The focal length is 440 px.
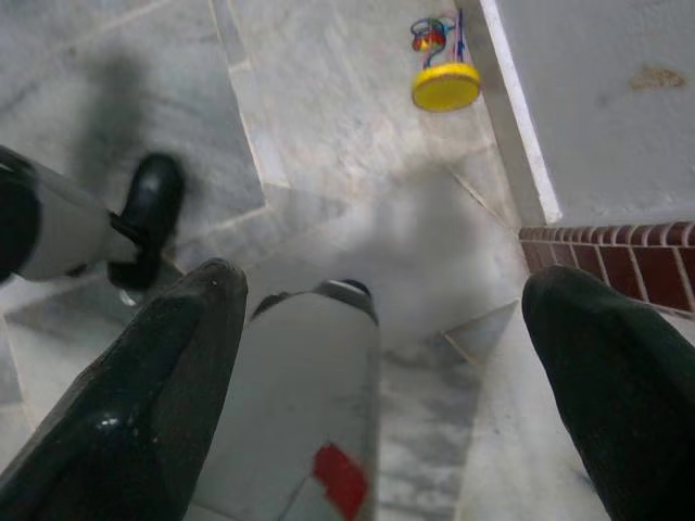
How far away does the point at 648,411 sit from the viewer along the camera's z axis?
6.2 cm

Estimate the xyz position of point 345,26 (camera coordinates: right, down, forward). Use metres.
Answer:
(0.000, -0.311, 0.600)

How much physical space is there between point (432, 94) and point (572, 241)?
250 mm

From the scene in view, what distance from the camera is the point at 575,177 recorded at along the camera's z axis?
446 mm

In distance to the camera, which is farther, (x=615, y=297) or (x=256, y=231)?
(x=256, y=231)

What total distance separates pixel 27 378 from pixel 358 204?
549 mm

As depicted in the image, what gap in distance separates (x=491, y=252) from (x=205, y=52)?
1.582 ft

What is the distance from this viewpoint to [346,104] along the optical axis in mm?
608

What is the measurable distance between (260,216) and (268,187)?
0.141 ft

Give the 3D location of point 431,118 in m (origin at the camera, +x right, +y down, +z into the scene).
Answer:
(0.116, -0.185, 0.601)

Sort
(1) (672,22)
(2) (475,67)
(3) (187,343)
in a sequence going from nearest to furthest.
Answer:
1. (3) (187,343)
2. (1) (672,22)
3. (2) (475,67)

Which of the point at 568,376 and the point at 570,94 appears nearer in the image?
the point at 568,376

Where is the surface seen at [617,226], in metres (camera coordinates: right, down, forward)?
(0.228, -0.024, 0.370)

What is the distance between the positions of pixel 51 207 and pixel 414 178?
1.380 ft

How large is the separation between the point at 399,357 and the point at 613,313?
1.881 feet

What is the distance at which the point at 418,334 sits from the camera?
624 millimetres

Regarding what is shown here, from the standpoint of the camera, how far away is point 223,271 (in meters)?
0.094

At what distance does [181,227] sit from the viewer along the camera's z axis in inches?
24.85

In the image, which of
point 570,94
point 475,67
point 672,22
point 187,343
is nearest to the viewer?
point 187,343

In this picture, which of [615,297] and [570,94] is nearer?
[615,297]

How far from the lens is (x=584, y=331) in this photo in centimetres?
7.6

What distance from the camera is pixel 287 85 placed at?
611 mm

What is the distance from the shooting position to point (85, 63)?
0.621m
